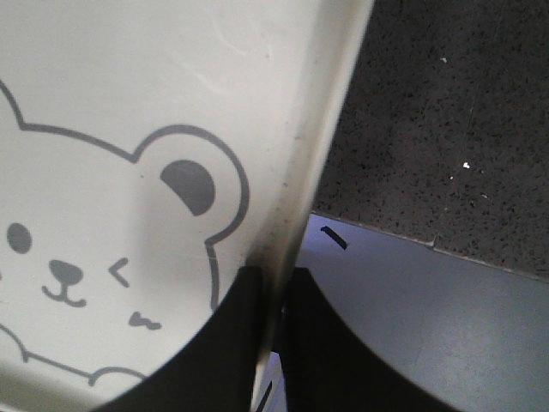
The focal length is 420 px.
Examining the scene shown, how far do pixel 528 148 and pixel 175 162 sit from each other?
0.206 m

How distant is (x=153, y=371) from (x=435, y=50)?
21.6 cm

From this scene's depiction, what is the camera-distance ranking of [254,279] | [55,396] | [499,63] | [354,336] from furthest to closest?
[499,63] → [55,396] → [254,279] → [354,336]

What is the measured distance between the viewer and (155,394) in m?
0.061

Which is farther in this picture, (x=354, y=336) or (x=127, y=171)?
(x=127, y=171)

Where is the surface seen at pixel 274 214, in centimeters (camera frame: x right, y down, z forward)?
(0.0, 0.6, 11.1)

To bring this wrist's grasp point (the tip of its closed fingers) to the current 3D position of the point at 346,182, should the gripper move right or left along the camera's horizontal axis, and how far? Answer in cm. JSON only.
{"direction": "right", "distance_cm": 4.3}

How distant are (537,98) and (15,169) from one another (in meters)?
0.248

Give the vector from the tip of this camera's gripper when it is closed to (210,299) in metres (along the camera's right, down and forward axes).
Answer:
(-0.018, 0.001, 0.002)

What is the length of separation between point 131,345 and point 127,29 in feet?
0.302

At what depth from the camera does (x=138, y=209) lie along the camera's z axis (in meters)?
0.117

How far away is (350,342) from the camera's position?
7.8 centimetres

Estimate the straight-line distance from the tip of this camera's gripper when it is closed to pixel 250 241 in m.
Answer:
0.018

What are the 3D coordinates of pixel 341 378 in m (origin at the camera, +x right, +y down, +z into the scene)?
(0.011, 0.029, 0.066)

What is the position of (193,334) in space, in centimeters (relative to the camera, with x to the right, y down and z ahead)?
(-2.4, 4.3, 12.7)

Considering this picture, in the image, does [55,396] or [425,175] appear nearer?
[55,396]

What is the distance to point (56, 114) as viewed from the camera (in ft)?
0.371

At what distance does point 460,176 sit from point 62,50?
207mm

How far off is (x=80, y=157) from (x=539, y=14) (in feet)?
0.818

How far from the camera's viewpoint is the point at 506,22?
23.5cm

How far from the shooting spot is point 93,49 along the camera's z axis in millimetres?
107

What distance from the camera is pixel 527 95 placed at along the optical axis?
0.766 feet

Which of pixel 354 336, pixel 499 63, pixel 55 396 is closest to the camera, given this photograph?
pixel 354 336

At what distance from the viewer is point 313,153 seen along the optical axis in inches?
4.48

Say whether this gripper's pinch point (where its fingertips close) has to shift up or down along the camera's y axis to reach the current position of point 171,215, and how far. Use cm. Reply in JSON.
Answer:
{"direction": "up", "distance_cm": 2.4}

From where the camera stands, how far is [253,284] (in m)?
0.101

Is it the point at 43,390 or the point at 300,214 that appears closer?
the point at 300,214
